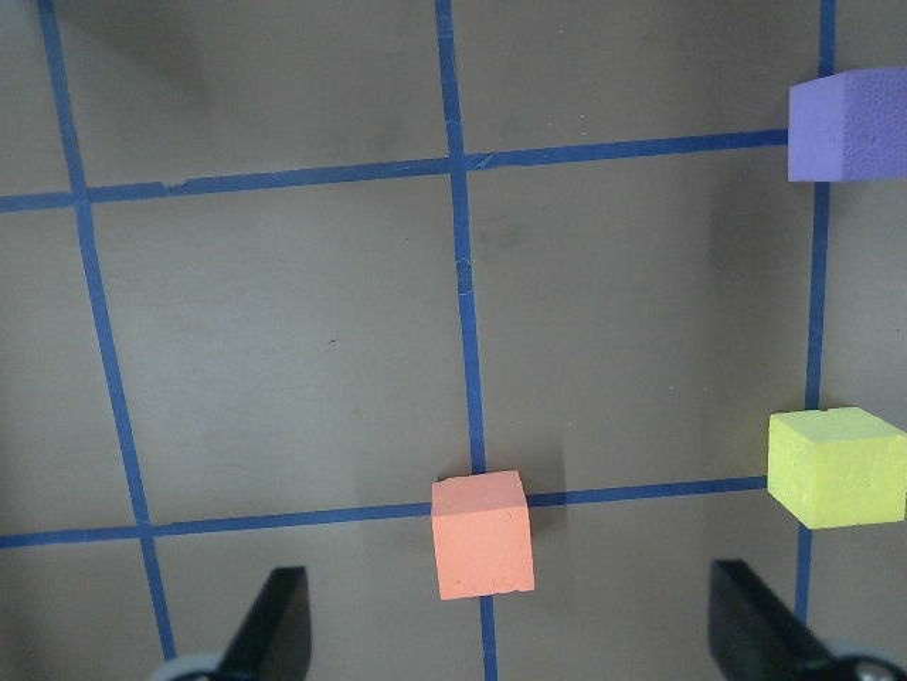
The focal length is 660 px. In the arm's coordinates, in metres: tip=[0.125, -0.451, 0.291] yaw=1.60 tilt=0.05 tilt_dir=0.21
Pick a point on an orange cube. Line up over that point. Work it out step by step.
Orange cube: at (479, 511)
Spot straight below the gripper: (470, 357)
Gap right in the image ≈ 0.002 m
Gap up in the image ≈ -0.088 m
Image right, in the arm's axes = (cos(yaw), sin(yaw)) = (cos(1.60), sin(1.60)) = (-0.029, 1.000)
Image up, in the arm's axes = (-sin(yaw), cos(yaw)) = (-1.000, -0.029)
Move = gap right × image right + gap up × image up = 0.002 × (-0.029, 1.000) + (-0.088) × (-1.000, -0.029) = (0.088, 0.005) m
Target = tip + move = (0.125, -0.451) + (0.088, 0.005) = (0.213, -0.446) m
Length of the move = √(0.088² + 0.005²) = 0.088 m
Lined up already (within 0.02 m)? 0.088 ≥ 0.02, so no
